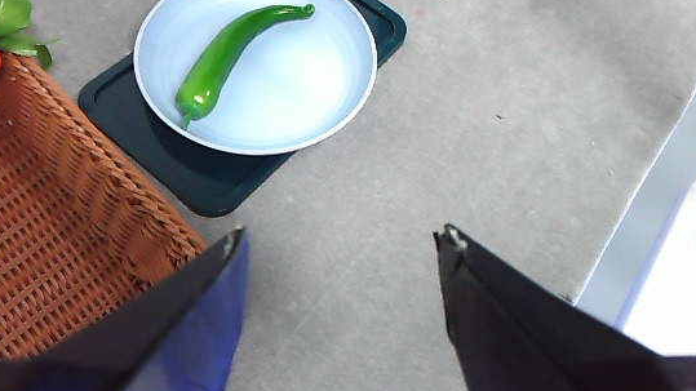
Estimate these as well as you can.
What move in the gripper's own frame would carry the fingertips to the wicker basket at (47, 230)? Left: 207 mm, down: 139 mm, forward: 243 mm.
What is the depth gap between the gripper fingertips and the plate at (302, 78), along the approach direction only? Approx. 382 mm.
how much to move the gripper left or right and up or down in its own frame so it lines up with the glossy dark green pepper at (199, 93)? Left: 115 mm, down: 66 mm.
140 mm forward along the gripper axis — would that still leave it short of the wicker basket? Yes.
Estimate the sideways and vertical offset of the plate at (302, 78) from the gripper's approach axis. Left: 38 mm, down: 67 mm.
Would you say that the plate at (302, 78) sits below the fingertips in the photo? No.
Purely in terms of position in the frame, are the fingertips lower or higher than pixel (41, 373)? Higher.
